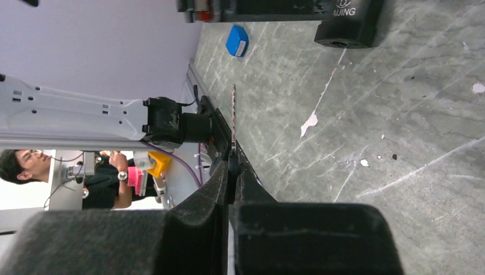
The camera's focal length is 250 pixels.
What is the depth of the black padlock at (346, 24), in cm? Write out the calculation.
True span ≈ 4.9 cm
Edges: (320, 24), (376, 24)
Apparent span = 376 − 320 = 56 px
Depth = focal length × true span / apparent span = 250 × 4.9 / 56 = 21.9 cm
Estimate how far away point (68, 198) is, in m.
0.85
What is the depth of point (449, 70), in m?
0.17
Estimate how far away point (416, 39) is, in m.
0.19
